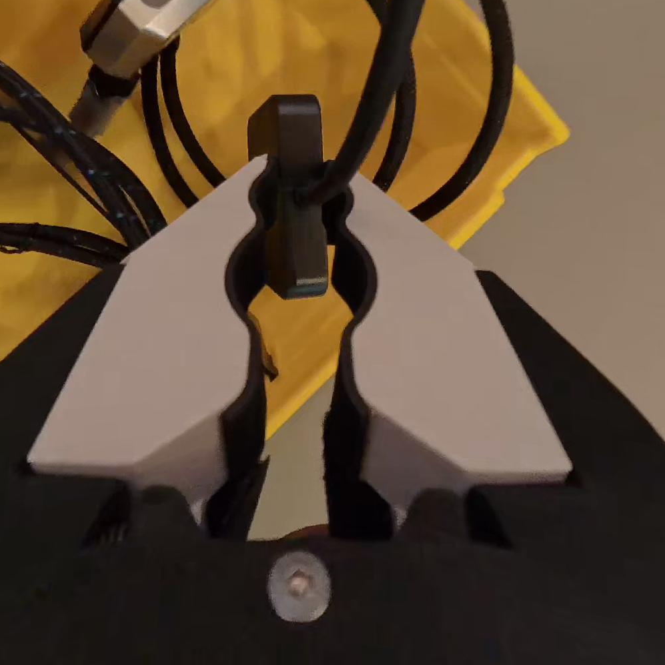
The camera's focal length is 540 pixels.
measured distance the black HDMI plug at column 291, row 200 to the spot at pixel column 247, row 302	0.035 m
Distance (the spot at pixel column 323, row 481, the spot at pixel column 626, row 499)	0.267 m
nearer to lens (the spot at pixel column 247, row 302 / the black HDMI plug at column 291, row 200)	the spot at pixel column 247, row 302
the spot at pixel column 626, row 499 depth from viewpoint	0.069 m
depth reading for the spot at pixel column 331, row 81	0.266 m
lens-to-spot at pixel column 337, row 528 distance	0.324 m
